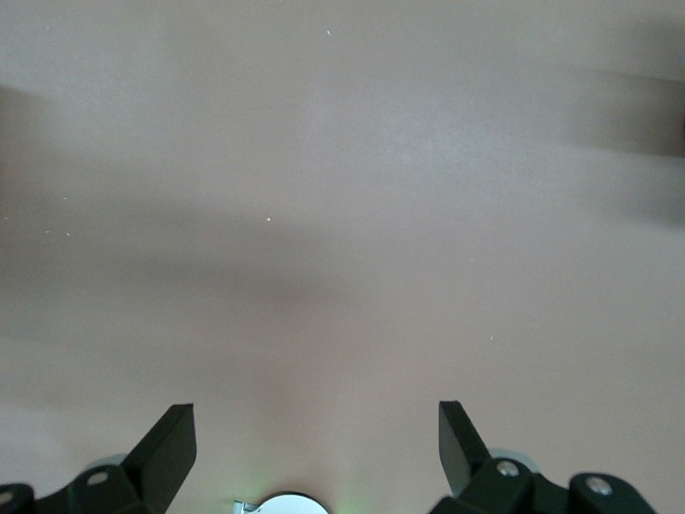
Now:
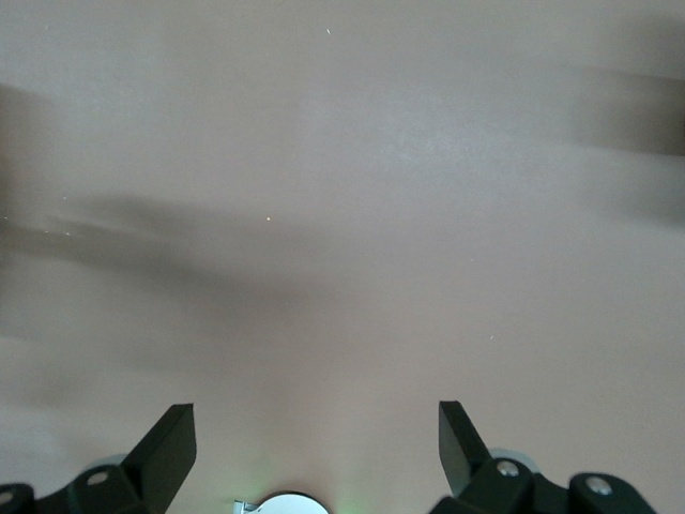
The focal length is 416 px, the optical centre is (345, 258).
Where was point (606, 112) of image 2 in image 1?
[605, 114]
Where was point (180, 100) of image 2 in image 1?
[180, 100]
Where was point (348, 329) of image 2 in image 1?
[348, 329]
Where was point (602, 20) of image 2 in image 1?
[601, 22]
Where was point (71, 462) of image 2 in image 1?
[71, 462]
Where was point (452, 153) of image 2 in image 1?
[452, 154]
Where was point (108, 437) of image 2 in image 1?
[108, 437]
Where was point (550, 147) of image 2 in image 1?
[550, 148]
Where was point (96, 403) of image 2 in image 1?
[96, 403]
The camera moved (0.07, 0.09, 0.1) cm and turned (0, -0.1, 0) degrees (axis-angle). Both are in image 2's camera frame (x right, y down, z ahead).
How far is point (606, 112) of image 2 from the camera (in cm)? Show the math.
Match in image 1: (605, 114)
Lens distortion: small
Corrected for the turn = (605, 114) rotated by (0, 0.1, 0) degrees = (606, 114)
Parallax in y = 114 - 112 = 2 px, too small to triangulate
Depth ≈ 57.2 cm
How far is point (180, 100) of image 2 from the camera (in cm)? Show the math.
Match in image 1: (180, 100)
Lens distortion: small
Corrected for the turn = (180, 100) rotated by (0, 0.1, 0) degrees = (181, 100)
Parallax in x = 181 - 180 = 1 px, too small to triangulate
Depth ≈ 59.3 cm
